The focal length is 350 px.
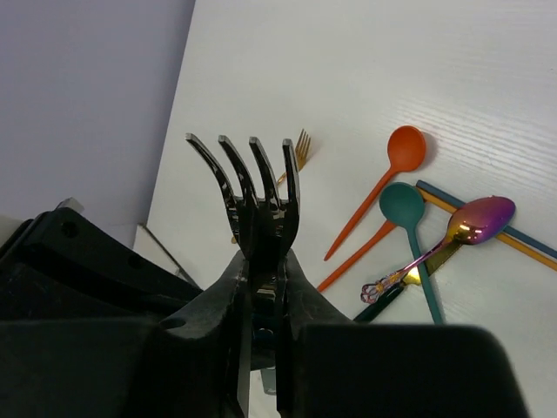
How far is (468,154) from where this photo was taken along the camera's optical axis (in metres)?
0.296

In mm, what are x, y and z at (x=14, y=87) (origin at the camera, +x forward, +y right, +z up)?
(505, -395, 184)

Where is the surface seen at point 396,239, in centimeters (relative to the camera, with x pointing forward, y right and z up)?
(34.1, 11.6, -2.7)

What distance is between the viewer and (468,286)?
0.296m

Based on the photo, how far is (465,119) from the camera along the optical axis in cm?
29.7

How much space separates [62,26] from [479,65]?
563mm

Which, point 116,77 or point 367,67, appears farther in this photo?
point 116,77

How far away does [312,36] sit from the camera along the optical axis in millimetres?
411

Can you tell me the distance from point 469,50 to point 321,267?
260 mm

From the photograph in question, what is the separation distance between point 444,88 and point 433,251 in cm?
14.7

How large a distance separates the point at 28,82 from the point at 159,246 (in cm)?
34.1

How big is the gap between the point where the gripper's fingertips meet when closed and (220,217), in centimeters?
40.0

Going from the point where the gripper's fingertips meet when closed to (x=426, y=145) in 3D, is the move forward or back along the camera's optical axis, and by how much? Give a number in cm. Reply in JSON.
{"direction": "forward", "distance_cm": 15.9}

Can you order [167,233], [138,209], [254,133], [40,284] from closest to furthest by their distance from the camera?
[40,284] → [254,133] → [167,233] → [138,209]

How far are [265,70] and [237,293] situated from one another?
431mm

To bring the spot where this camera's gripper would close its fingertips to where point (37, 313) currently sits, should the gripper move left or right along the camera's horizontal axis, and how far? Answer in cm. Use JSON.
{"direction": "left", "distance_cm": 8.8}

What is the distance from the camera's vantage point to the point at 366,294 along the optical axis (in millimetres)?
354

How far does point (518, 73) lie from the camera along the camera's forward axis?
0.270m

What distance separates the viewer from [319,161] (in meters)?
0.405

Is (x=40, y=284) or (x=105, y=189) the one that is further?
(x=105, y=189)

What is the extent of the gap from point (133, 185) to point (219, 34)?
0.341 metres

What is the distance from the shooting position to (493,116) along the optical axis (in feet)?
0.927

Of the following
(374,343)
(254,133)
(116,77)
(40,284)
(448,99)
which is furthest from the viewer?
(116,77)

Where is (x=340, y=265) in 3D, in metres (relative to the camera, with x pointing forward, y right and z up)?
(0.387, 0.068, -0.060)

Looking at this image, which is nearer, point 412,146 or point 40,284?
point 40,284

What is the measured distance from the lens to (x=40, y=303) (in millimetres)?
133

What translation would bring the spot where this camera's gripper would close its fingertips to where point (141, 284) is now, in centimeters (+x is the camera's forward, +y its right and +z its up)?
(1.0, -5.9, -1.5)
